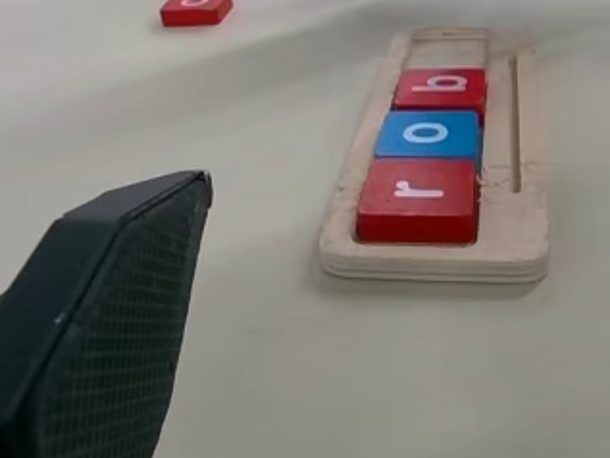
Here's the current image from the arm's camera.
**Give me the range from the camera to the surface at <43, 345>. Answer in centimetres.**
Roughly 6.5 centimetres.

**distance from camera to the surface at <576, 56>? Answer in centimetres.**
Roughly 29.2 centimetres.

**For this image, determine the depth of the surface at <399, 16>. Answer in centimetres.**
Roughly 35.1 centimetres.

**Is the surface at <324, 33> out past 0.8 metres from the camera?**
No.

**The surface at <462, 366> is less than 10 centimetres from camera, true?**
No.

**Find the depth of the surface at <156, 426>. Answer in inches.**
Roughly 3.5 inches.

